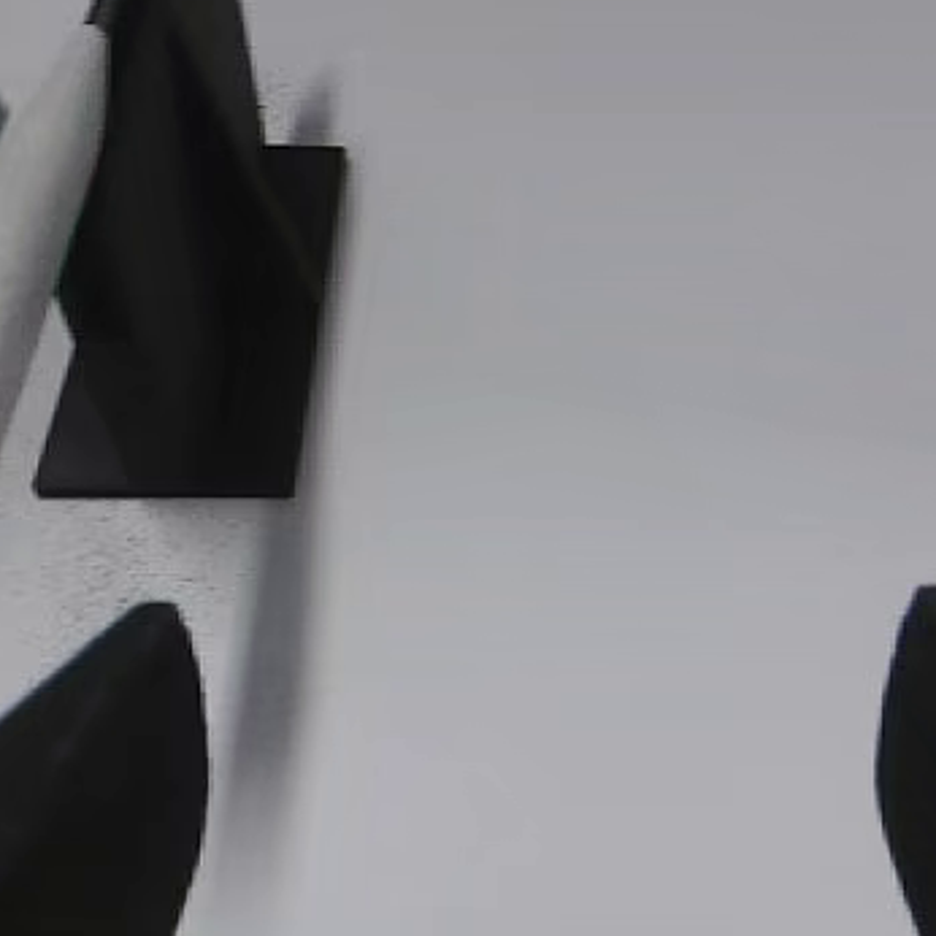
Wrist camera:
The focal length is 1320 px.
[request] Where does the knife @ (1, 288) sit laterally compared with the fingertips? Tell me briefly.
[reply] Something like 10.7 centimetres left.
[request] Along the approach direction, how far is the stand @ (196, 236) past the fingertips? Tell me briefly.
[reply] Roughly 28.8 centimetres ahead of the tips.
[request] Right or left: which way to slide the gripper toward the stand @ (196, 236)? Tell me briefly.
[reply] Left!
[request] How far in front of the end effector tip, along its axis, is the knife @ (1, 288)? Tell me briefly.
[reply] The knife @ (1, 288): 15.7 centimetres.
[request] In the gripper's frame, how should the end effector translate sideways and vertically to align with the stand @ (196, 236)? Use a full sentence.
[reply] It's 10.1 centimetres left and 3.9 centimetres down in the gripper's frame.
